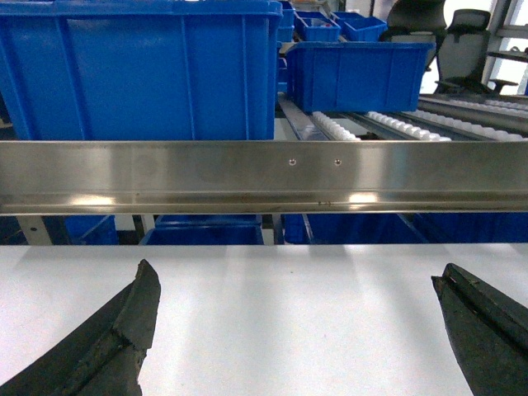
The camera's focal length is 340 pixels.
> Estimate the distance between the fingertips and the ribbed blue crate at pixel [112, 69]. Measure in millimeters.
The gap is 387 millimeters.
